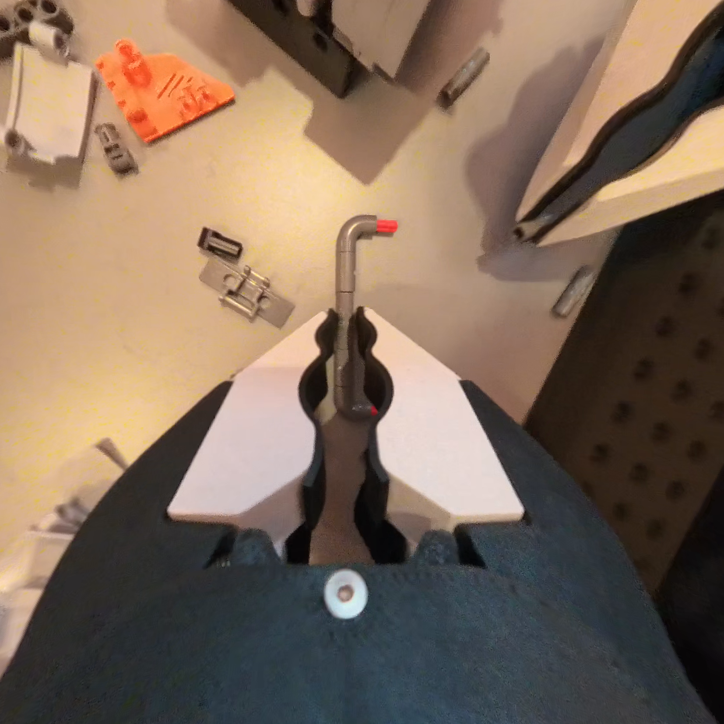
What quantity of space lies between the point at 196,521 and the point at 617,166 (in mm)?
218

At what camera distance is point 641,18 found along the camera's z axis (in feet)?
0.312

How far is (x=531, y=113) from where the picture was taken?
6.15 inches

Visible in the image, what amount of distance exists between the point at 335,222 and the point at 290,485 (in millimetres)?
115

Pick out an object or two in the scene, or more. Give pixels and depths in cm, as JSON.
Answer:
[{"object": "black perforated mat", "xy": [678, 384], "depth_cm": 17.0}, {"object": "small black clip", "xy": [219, 243], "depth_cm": 13.3}, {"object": "bench", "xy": [65, 315], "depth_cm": 13.2}]

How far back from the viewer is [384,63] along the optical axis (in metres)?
0.101

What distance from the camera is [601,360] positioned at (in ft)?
0.544

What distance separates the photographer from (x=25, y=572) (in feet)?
0.465

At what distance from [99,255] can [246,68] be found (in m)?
0.092

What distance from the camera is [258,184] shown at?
139 mm

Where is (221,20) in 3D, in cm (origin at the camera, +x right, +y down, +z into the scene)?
(-5.4, -12.9, 12.7)

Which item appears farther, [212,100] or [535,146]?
[535,146]

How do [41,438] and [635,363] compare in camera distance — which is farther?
[635,363]

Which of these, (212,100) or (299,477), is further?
(212,100)

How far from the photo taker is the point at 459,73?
0.141 m

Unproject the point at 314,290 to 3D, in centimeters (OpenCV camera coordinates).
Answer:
(-2.1, -3.1, 15.0)

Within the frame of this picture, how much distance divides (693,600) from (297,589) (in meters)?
0.216

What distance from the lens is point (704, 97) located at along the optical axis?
0.163 meters
